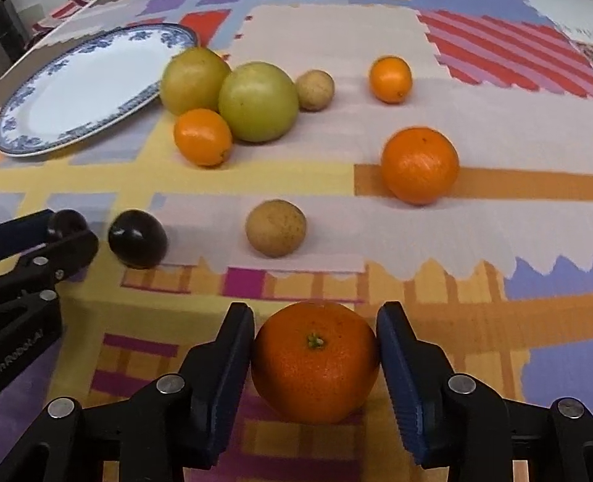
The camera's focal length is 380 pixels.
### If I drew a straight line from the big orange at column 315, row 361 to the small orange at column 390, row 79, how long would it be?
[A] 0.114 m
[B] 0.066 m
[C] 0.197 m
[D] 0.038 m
[C]

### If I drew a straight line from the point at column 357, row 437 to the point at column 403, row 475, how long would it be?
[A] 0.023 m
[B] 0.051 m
[A]

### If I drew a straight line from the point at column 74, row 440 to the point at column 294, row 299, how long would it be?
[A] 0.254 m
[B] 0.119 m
[B]

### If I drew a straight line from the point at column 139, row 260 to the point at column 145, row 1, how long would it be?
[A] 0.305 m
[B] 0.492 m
[B]

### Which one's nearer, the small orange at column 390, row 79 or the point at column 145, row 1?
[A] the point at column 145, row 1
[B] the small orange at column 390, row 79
[B]

